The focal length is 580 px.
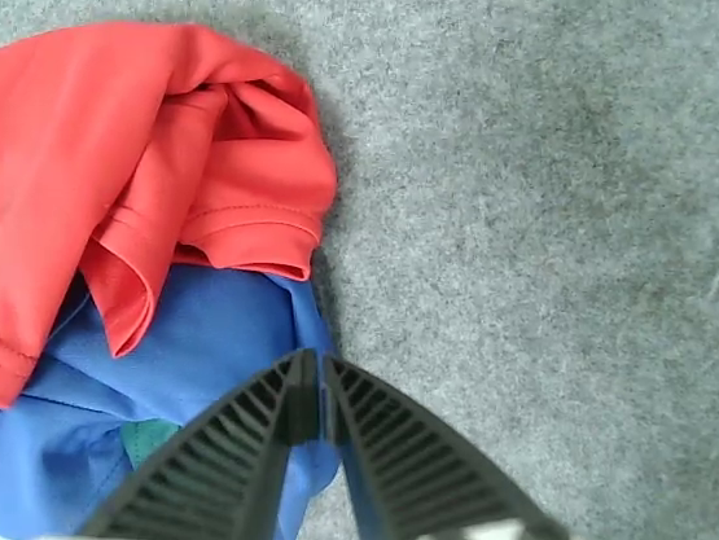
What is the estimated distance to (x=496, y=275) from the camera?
0.907 feet

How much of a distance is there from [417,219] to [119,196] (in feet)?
0.443

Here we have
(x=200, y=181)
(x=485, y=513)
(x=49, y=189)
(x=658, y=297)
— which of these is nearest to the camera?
(x=485, y=513)

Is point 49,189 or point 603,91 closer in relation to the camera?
point 49,189

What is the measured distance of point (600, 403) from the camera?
10.57 inches

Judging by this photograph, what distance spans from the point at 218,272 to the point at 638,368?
0.624ft

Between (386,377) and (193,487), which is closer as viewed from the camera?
(193,487)

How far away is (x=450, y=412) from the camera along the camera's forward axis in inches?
11.00

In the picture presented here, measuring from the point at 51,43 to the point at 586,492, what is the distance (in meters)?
0.317

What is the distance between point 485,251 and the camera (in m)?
0.278

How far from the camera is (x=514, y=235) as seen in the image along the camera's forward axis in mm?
275

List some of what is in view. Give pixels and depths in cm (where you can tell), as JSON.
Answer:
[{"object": "blue shirt", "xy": [198, 343], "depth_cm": 22.1}, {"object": "green scrap", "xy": [147, 442]}, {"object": "red shirt", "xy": [95, 148], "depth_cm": 20.7}]

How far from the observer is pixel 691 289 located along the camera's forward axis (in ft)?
0.861

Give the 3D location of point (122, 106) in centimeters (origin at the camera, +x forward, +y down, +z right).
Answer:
(21.3, -6.0, -8.7)

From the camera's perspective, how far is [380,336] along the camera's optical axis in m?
0.285

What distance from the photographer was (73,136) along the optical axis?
0.683ft

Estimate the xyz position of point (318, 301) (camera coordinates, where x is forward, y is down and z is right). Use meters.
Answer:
(0.291, 0.015, -0.021)

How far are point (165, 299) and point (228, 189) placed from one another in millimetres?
50
